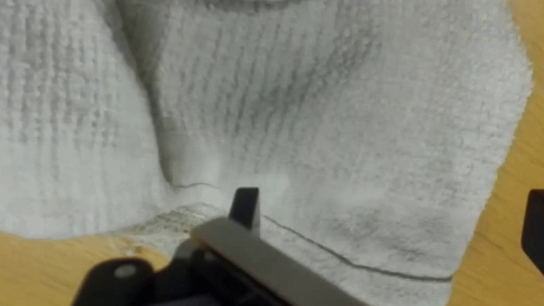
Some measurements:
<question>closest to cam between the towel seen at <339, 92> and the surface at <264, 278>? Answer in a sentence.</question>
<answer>The surface at <264, 278> is closer.</answer>
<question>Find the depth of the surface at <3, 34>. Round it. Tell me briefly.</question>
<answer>Around 0.16 m.</answer>
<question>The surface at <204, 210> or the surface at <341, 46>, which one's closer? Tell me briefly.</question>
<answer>Closer: the surface at <341, 46></answer>
